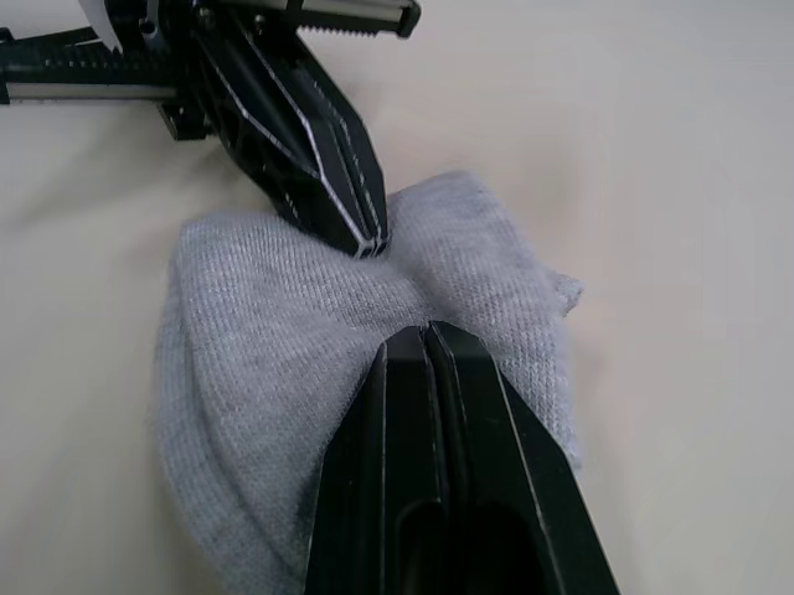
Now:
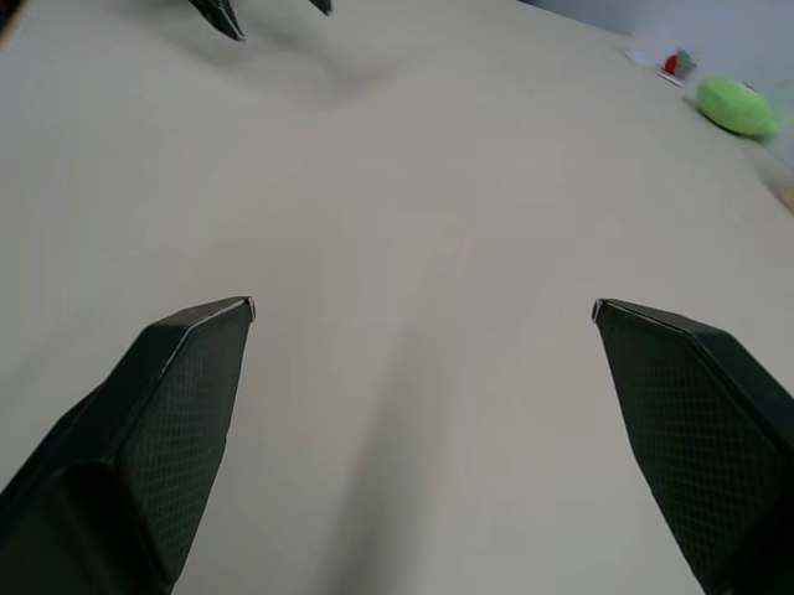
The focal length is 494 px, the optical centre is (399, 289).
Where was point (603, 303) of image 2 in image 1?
on the gripper
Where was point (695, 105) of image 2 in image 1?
out of view
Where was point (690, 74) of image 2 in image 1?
out of view
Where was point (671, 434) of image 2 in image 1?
on the gripper
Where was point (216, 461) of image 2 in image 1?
on the gripper
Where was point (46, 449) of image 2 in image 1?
on the gripper
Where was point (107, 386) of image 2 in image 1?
on the gripper
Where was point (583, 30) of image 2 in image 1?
out of view
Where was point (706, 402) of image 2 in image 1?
on the gripper
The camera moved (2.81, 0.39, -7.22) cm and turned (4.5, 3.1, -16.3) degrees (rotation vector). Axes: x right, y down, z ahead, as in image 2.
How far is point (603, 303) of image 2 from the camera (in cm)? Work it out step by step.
Match in image 1: it moves with the camera, so can't triangulate
Depth by eye ≈ 10.1 cm
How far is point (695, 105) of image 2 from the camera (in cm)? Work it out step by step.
Match in image 1: out of view, so can't triangulate
Depth by eye ≈ 73.5 cm
